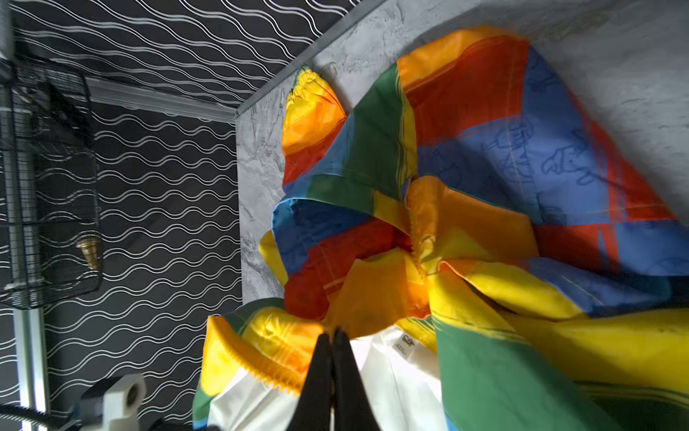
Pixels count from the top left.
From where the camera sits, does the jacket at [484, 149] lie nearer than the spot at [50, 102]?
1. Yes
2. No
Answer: 1
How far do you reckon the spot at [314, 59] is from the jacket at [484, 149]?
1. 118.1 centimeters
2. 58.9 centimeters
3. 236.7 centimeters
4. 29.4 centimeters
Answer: 4
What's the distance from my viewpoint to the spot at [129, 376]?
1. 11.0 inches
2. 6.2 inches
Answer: 1
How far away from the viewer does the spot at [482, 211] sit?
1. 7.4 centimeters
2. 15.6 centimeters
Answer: 2
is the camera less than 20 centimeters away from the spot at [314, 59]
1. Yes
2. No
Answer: 2
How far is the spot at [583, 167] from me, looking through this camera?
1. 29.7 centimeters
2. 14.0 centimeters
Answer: 2
